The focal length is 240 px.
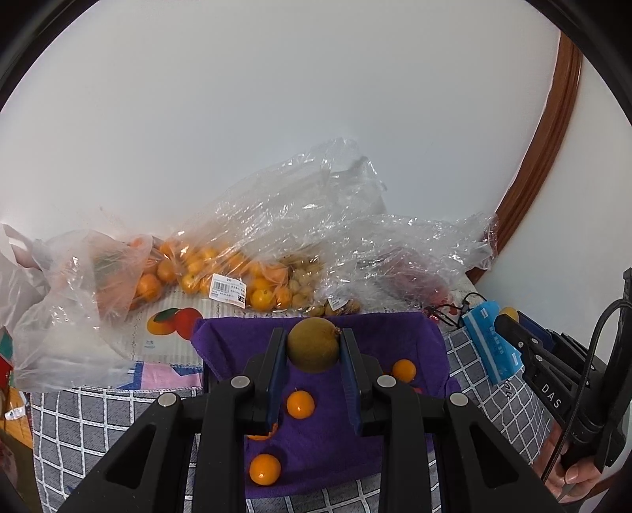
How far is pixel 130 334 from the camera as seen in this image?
9.92 inches

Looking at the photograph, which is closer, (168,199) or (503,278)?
(168,199)

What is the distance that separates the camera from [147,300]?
288mm

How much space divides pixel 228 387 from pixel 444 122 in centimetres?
45.1

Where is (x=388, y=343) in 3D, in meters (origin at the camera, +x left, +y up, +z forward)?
(-0.111, -0.101, 0.334)

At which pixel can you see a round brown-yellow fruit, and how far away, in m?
(313,351), 0.111 m

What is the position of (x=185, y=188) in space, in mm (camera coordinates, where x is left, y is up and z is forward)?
(183, 123, 302)

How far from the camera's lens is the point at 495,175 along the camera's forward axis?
0.406 meters

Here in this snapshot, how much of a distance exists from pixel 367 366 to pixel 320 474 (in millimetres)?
217

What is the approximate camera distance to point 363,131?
304mm

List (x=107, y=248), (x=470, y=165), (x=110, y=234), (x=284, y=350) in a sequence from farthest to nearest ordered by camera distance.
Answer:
(x=470, y=165), (x=110, y=234), (x=107, y=248), (x=284, y=350)

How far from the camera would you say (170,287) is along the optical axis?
0.324 m

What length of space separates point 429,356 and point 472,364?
0.370 feet

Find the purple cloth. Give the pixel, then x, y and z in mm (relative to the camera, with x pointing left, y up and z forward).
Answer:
[245, 339], at (81, -80, 283)

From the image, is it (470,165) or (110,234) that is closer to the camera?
(110,234)

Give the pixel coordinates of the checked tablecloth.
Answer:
(99, 418)

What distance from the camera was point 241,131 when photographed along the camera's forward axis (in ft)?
0.877

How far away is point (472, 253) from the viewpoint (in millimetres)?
242

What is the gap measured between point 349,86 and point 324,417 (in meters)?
0.420

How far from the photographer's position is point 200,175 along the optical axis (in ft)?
0.966
